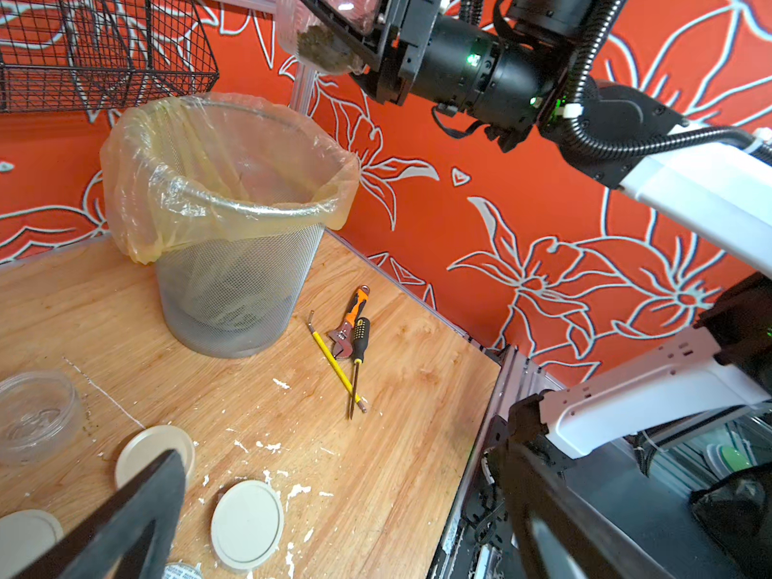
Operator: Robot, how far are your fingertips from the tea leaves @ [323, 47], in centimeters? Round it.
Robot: Approximately 31 cm
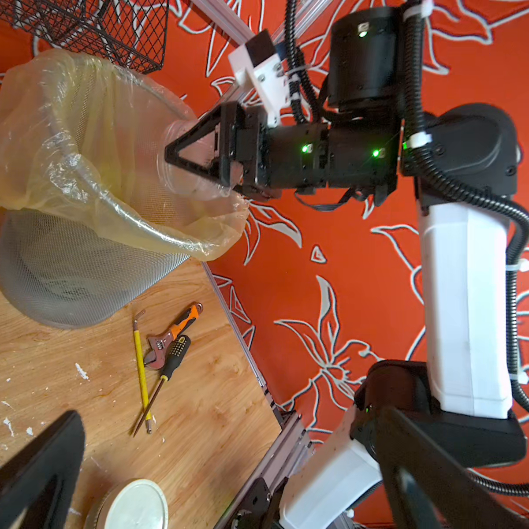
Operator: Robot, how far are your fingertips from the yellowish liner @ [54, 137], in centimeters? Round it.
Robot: Approximately 26 cm
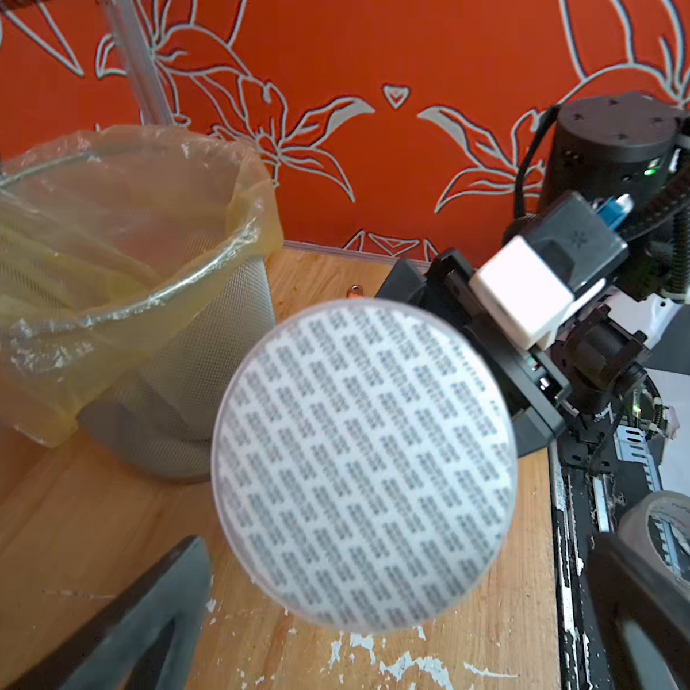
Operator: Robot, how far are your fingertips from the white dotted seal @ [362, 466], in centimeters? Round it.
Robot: Approximately 3 cm
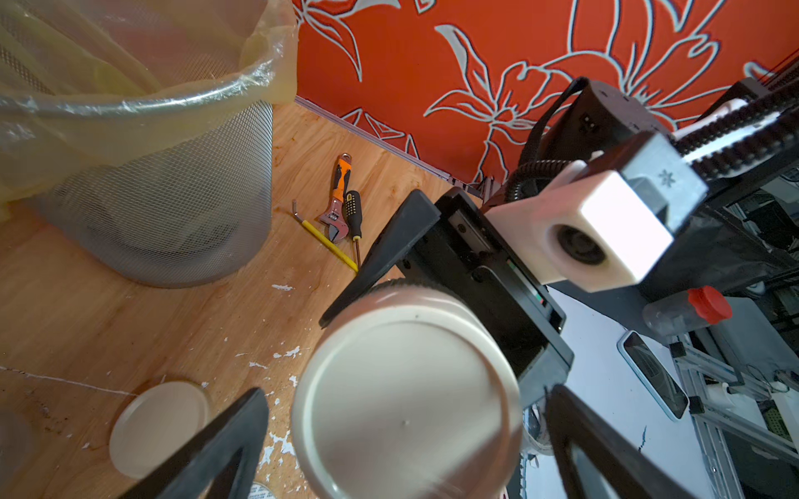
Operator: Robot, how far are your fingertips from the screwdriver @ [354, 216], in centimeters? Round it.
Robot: Approximately 43 cm
